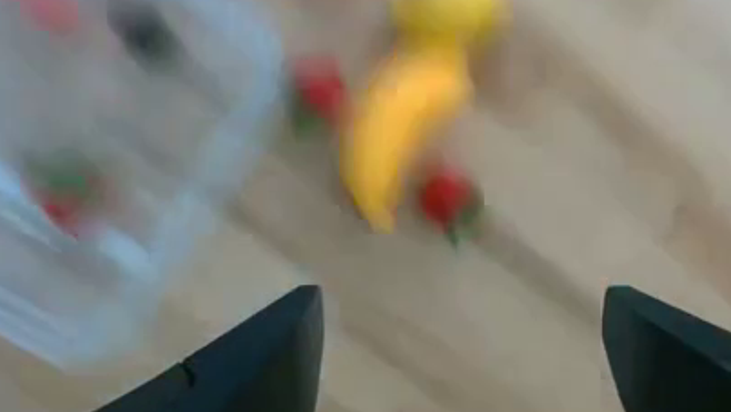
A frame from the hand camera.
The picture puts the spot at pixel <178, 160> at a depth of 12.6in.
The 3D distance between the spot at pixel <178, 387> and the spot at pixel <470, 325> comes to 10.8in.
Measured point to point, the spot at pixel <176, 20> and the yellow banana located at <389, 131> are 5.0in apart.
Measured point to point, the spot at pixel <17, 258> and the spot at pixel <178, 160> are 3.7in apart.
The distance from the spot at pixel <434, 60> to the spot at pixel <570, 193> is 4.3in.
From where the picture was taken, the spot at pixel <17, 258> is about 12.6in away.
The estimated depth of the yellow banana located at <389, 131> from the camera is 11.7in.
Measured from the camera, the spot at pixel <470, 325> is 12.9in away.
